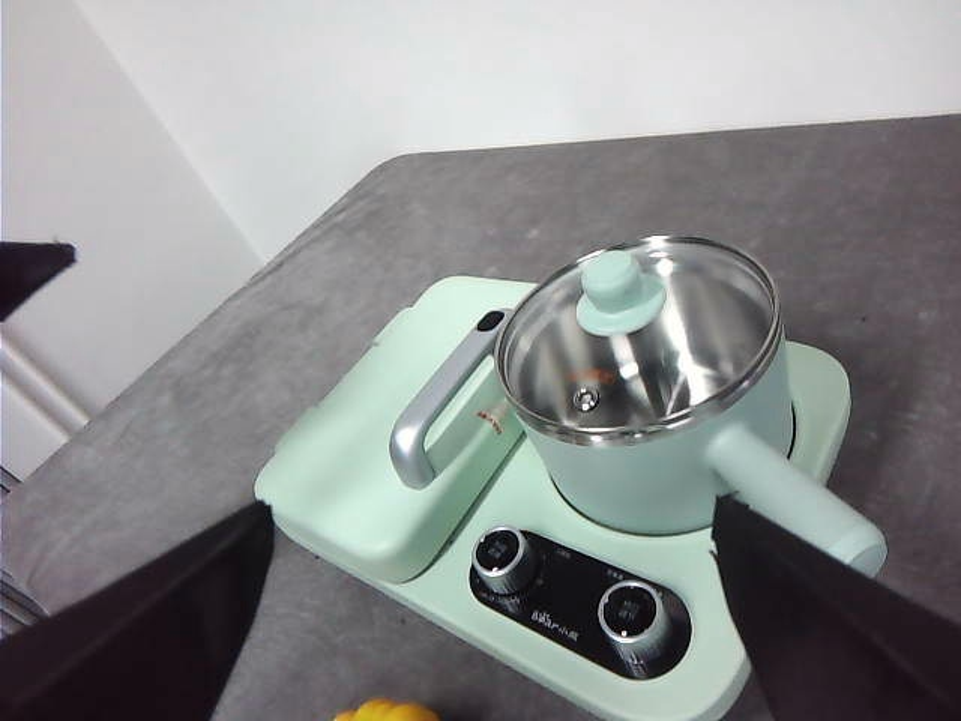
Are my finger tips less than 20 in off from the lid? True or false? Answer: True.
